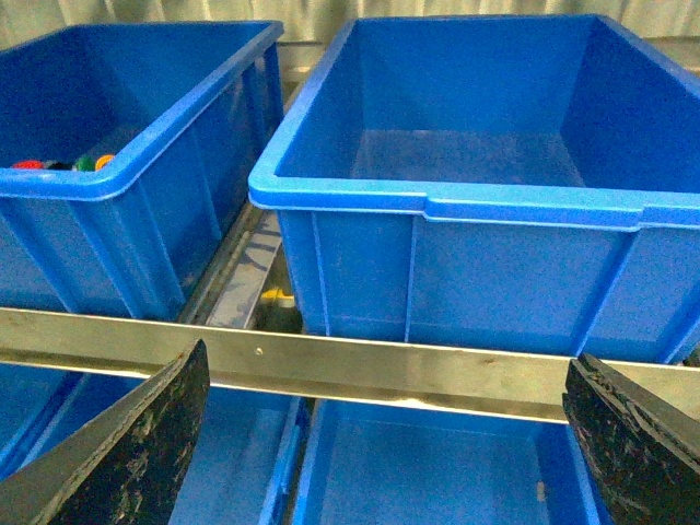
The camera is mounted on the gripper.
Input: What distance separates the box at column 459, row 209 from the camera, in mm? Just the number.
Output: 252
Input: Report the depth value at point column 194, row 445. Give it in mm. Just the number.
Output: 92
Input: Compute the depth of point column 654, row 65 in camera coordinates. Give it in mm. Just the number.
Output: 437
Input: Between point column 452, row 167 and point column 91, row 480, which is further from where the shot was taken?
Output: point column 452, row 167
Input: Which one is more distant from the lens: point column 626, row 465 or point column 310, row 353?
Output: point column 310, row 353
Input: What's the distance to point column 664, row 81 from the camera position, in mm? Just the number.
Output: 417
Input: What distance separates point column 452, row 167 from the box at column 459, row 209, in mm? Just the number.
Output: 406
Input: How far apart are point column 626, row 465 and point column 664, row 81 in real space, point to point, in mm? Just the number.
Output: 473
